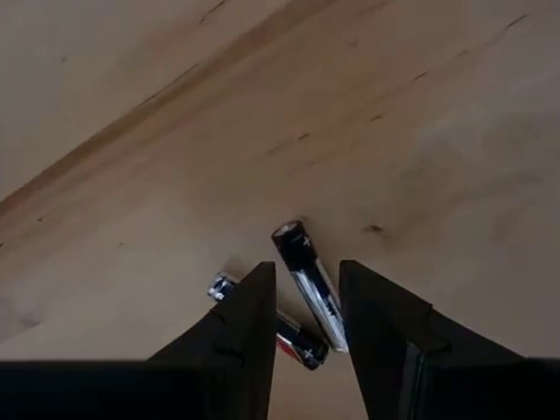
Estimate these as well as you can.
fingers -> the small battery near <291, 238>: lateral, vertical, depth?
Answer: Left by 0.3 centimetres, up by 0.9 centimetres and forward by 0.8 centimetres
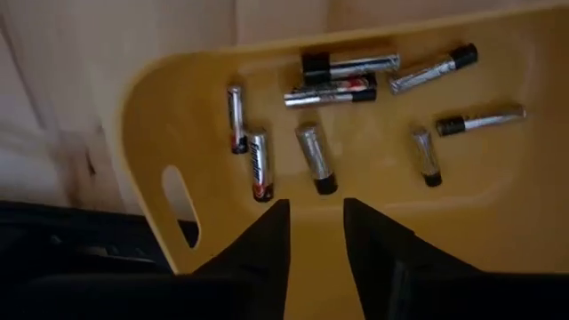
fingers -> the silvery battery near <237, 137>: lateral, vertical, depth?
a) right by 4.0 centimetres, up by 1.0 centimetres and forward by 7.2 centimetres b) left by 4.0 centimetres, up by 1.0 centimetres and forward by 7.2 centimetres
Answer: b
